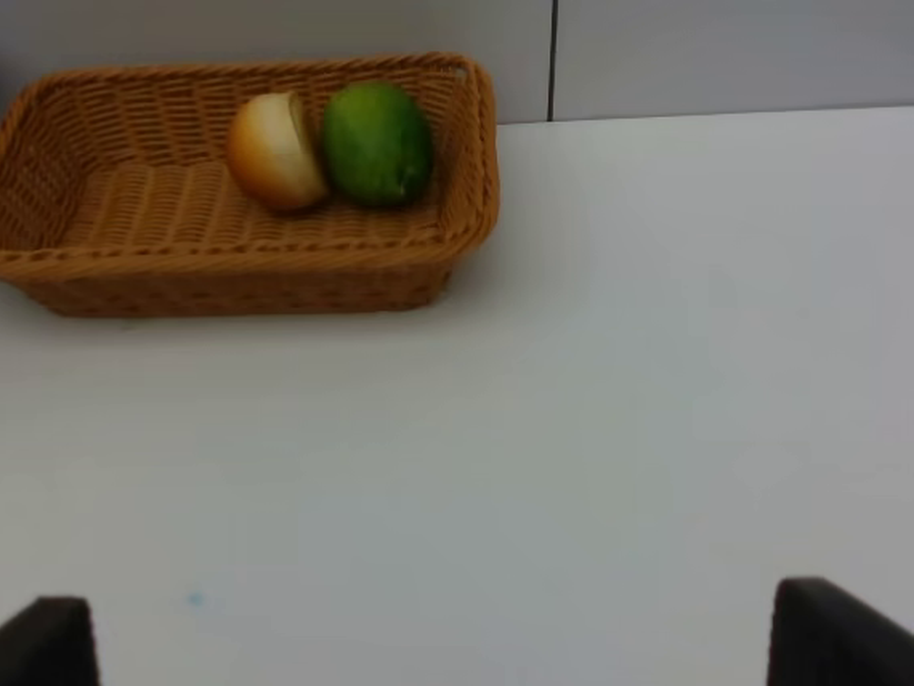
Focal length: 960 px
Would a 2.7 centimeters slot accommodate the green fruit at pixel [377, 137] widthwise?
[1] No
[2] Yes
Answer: [1]
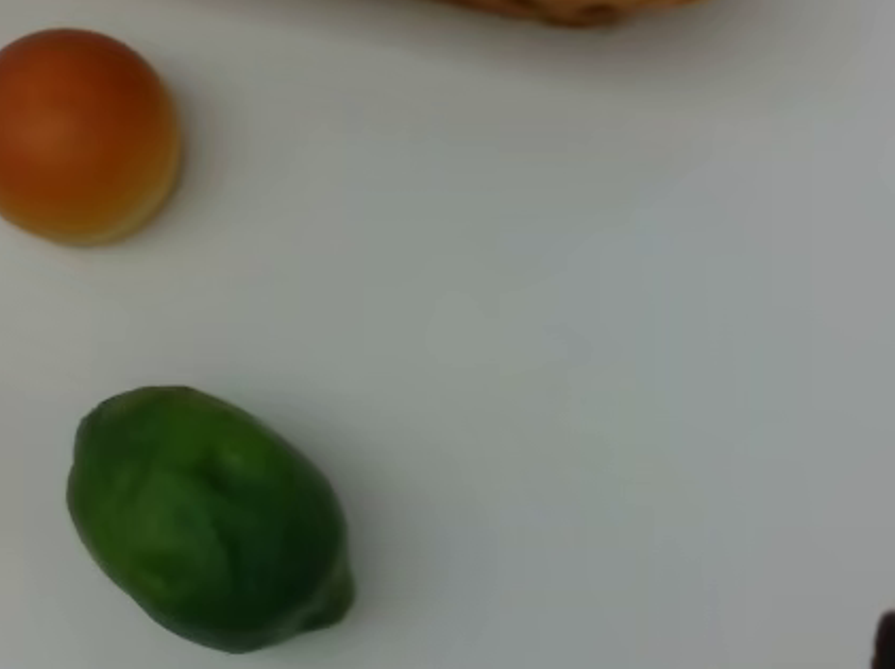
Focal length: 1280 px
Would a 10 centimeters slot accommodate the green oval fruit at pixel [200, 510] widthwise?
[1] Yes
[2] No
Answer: [1]
